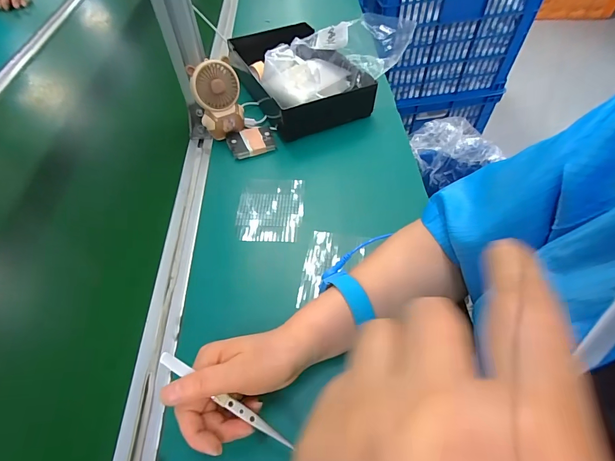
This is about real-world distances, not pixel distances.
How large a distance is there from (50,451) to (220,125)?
0.598 m

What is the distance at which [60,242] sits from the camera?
2.165 ft

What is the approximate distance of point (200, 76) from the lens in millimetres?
483

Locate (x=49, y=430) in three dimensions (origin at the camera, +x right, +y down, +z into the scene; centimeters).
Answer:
(-43.7, 33.8, 57.2)

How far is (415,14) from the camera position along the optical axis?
0.948 m

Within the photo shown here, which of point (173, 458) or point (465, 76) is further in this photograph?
point (465, 76)

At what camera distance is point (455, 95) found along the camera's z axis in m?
1.156

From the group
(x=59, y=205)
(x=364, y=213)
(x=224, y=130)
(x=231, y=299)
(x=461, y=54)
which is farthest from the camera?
(x=461, y=54)

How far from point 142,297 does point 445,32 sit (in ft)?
3.441

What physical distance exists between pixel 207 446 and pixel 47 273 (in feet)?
1.936

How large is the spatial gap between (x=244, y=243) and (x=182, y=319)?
115 mm

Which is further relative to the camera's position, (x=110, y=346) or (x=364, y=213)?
(x=110, y=346)

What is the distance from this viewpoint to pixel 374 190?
0.488 metres

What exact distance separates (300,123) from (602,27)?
2570 mm

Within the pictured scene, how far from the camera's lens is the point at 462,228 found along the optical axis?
30.7 centimetres

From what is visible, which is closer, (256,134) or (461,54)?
(256,134)

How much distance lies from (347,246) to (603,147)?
0.259 metres

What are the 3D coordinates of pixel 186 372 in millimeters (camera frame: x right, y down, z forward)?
(-94, 110, 266)

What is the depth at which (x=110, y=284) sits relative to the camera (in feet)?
2.296

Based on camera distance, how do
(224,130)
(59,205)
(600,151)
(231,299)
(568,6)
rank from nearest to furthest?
(600,151)
(231,299)
(224,130)
(59,205)
(568,6)

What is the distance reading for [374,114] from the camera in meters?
0.578

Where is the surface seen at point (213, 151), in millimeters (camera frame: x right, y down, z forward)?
(-144, -122, 531)

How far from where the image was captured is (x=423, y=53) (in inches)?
40.87
